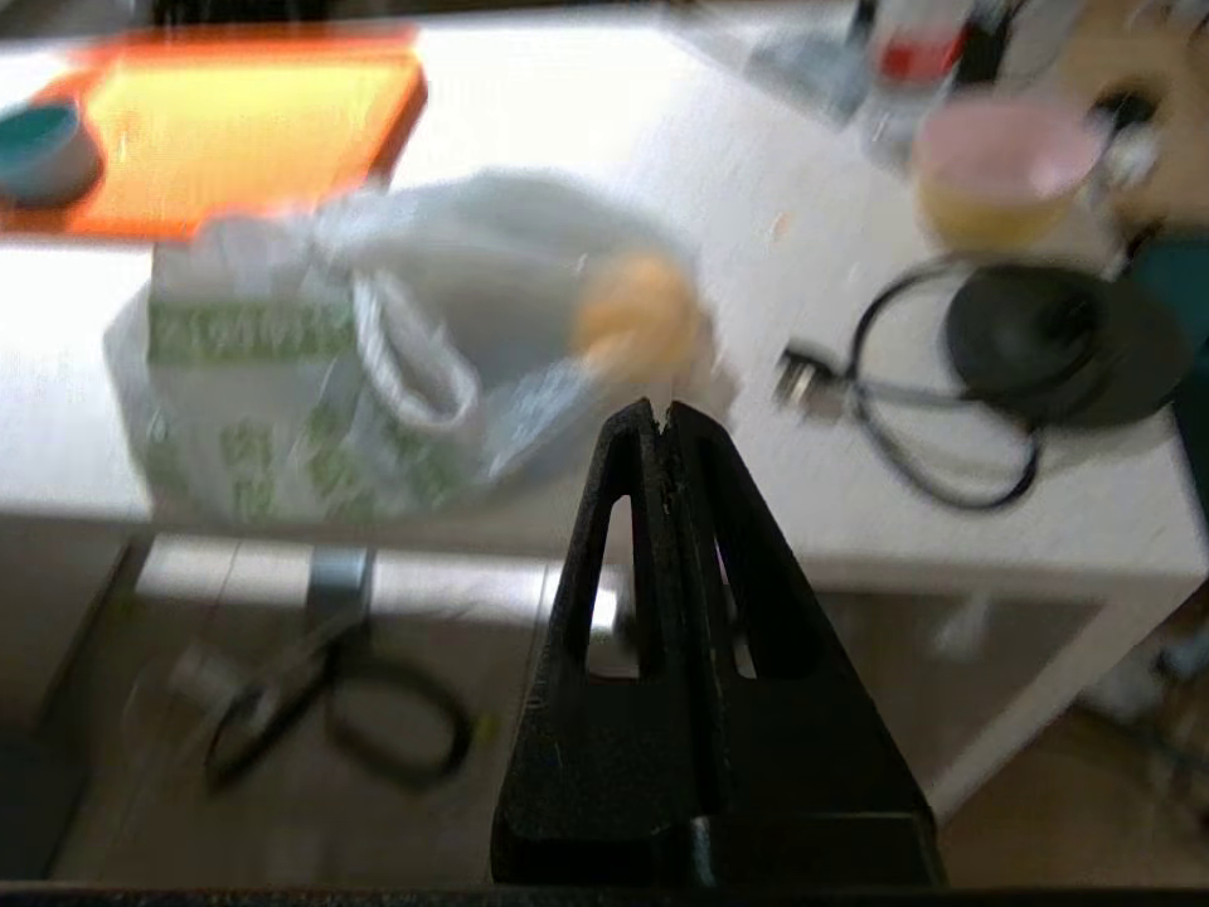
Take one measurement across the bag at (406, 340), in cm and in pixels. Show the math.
Actual size ≈ 18.3 cm
Endpoints: (380, 194), (437, 506)
Size in the image = √((437 − 380)² + (506 − 194)²) = 317 px
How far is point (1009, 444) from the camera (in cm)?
49.4
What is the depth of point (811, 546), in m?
0.469
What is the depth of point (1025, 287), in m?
0.540
